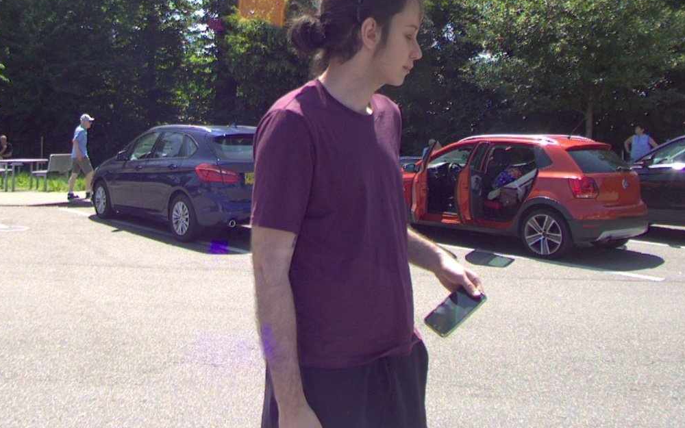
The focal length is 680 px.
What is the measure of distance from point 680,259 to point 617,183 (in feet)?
3.69

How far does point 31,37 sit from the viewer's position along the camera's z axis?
23253mm

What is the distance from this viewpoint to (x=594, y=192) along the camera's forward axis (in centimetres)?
889

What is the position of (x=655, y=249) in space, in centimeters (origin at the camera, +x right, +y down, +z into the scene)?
(390, 38, 977)

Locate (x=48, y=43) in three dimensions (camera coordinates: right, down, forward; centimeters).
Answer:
(-1126, -626, 2421)

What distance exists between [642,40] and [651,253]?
30.9ft

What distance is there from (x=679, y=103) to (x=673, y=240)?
13.6m

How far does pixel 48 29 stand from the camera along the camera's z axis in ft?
79.9

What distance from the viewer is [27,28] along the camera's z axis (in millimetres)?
23231

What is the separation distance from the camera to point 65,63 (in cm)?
2492

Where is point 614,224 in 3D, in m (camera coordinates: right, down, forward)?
(3.03, 0.07, 8.64)

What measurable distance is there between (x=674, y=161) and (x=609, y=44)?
283 inches

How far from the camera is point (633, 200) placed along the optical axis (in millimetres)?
9107

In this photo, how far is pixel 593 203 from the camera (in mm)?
8707

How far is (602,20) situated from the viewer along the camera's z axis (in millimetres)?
17210

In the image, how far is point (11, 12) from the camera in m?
25.1
